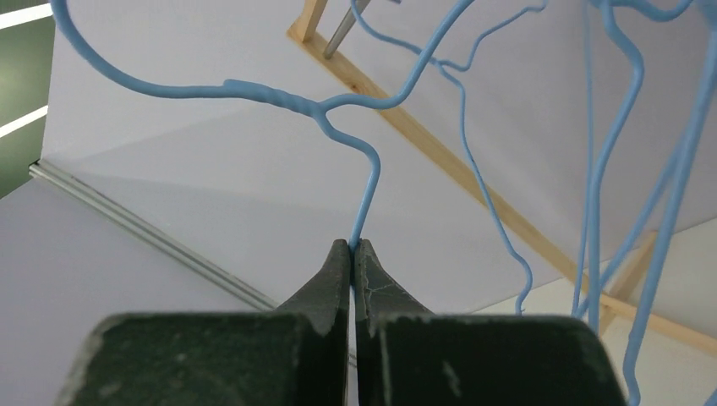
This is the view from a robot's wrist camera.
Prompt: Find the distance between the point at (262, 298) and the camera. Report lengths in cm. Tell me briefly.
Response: The distance between the lens and the point at (262, 298) is 96.3 cm.

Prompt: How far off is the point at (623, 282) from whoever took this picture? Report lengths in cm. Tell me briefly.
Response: Looking through the camera, the point at (623, 282) is about 54.8 cm away.

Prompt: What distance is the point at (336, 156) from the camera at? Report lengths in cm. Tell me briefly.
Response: Relative to the camera, the point at (336, 156) sits at a depth of 62.3 cm.

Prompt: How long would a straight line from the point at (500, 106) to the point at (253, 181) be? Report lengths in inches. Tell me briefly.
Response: A string stretched from the point at (500, 106) to the point at (253, 181) would measure 18.1 in.

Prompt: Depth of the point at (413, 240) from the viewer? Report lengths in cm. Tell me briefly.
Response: From the viewpoint of this photo, the point at (413, 240) is 70.3 cm away.

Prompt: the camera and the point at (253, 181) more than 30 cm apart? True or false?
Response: true

